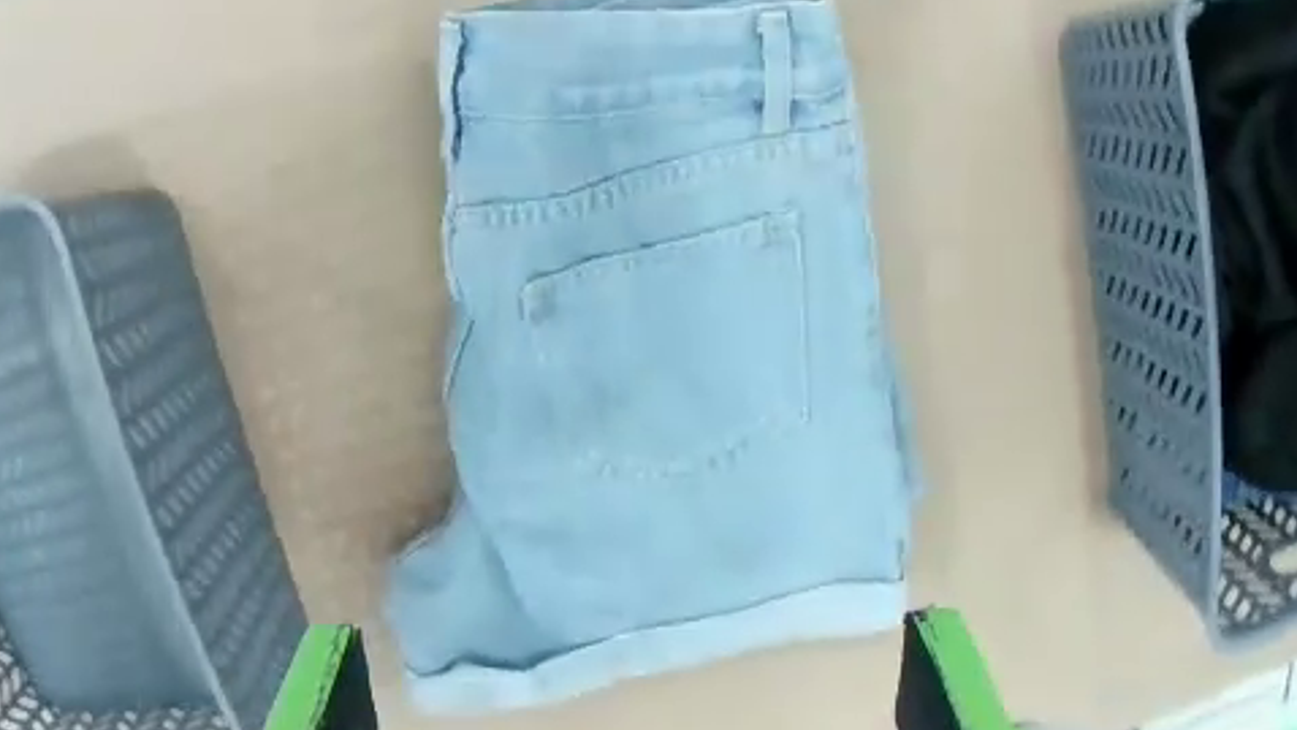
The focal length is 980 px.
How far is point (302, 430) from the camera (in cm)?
47.4
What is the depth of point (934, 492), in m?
0.487
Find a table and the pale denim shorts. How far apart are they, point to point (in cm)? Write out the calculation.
Table: at (156, 25), depth ≈ 42.7 cm
Pale denim shorts: at (668, 351), depth ≈ 44.4 cm
Difference in the image plane ≈ 29.3 cm
Depth difference = 44.4 − 42.7 = 1.7 cm
Distance = √(difference in the image plane² + depth difference²) = √(29.3² + 1.7²) = 29.3 cm
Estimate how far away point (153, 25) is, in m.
0.427
